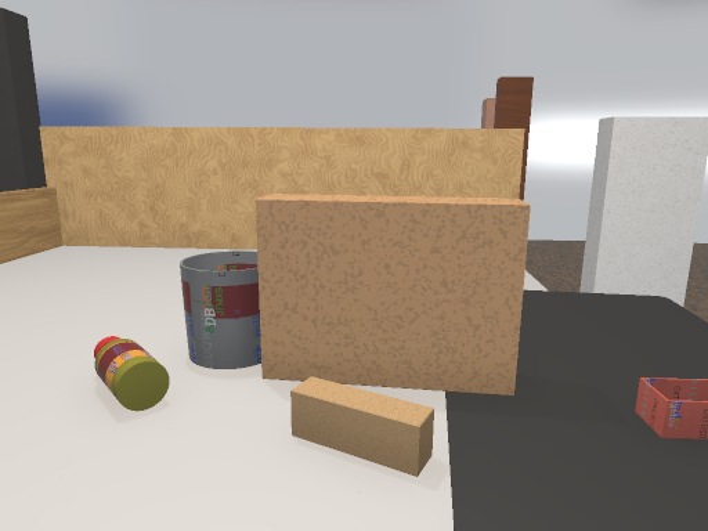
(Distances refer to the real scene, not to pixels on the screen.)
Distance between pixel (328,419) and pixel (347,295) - 12 cm
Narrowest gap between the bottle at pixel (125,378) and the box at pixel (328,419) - 12 cm
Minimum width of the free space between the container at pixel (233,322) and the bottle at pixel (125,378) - 5 cm
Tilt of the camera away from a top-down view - 77 deg
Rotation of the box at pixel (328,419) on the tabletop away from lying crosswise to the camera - 29 deg
